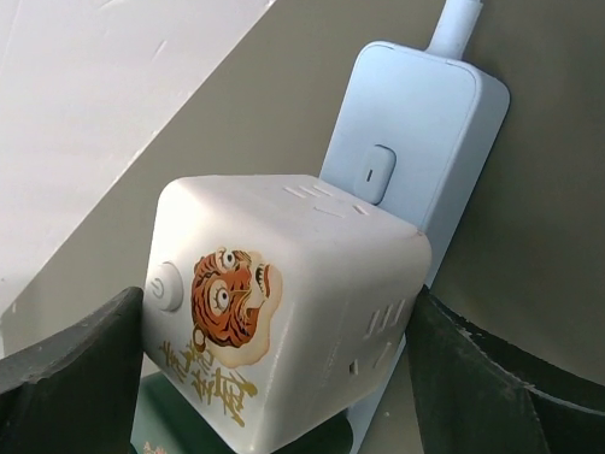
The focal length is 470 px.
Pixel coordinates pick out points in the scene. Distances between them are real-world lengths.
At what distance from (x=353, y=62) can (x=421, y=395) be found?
0.423ft

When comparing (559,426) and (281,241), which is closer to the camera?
(559,426)

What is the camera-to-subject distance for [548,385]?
77mm

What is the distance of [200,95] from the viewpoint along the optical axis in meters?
0.28

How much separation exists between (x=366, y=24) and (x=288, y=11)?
0.05m

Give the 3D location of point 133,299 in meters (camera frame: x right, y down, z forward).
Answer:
(-0.046, 0.020, 0.128)

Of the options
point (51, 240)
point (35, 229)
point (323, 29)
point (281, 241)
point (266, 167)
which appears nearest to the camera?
point (281, 241)

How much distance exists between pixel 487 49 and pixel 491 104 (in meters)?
0.03

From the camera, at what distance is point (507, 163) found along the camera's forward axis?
144 millimetres

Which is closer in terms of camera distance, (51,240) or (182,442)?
(182,442)

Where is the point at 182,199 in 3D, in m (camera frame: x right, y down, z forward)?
(-0.029, -0.007, 0.113)

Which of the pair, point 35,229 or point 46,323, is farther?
point 46,323

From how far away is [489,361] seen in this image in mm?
89

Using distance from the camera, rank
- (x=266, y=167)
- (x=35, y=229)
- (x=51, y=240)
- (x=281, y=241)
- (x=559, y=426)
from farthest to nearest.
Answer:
(x=51, y=240) > (x=35, y=229) > (x=266, y=167) > (x=281, y=241) > (x=559, y=426)

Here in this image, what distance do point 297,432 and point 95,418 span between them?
47 mm

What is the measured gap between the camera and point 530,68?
13.8 cm

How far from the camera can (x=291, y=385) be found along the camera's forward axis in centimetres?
10.2

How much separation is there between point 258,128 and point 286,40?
0.04 m

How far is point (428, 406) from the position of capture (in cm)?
11.9

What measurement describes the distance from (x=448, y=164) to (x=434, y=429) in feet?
0.22

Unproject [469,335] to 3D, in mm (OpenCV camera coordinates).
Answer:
(36, 24, 103)

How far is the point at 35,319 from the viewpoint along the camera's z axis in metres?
0.63

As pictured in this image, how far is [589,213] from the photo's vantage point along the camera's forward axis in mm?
128
